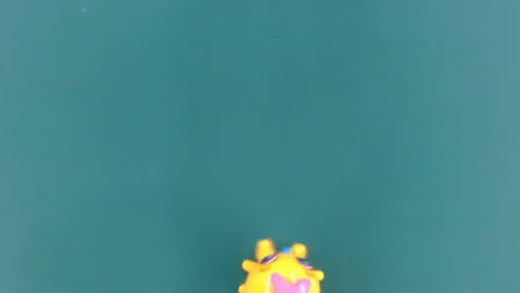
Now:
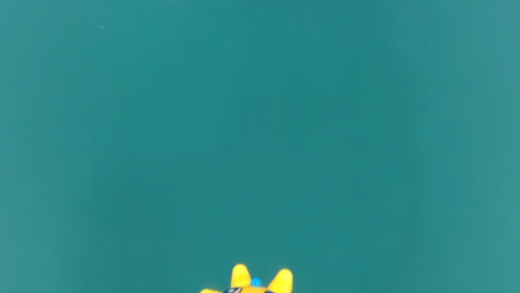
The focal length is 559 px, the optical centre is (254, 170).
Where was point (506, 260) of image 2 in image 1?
[492, 233]
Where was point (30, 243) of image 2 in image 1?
[20, 235]
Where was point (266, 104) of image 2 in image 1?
[256, 89]
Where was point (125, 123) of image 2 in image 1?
[115, 110]
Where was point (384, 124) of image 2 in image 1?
[372, 106]
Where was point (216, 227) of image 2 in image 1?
[210, 212]
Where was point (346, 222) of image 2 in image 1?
[339, 203]
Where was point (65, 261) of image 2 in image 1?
[57, 251]
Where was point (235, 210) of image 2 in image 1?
[228, 194]
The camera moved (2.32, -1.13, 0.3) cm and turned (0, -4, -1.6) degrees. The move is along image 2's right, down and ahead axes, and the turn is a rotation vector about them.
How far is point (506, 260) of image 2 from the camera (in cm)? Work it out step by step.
In image 1: (492, 233)
Lens distortion: small
Corrected for the turn = (492, 233) rotated by (0, 4, 1.6) degrees = (538, 242)
Parallax in x = 538 - 506 = 32 px
Pixels from centre = 538 - 254 = 284 px
Depth = (focal length × move right - pixels from centre × move ahead) / parallax = (559 × 2.32 - 284 × 0.3) / 32 = (1296.88 - 85.2) / 32 = 1211.68 / 32 = 37.9 cm
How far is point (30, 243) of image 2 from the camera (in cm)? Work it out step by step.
In image 1: (20, 235)
Lens distortion: small
Corrected for the turn = (20, 235) rotated by (0, 4, 1.6) degrees = (63, 227)
Parallax in x = 63 - 30 = 33 px
Pixels from centre = 63 - 254 = -191 px
Depth = (focal length × move right - pixels from centre × move ahead) / parallax = (559 × 2.32 - (-191) × 0.3) / 33 = (1296.88 - (-57.3)) / 33 = 1354.18 / 33 = 41.0 cm
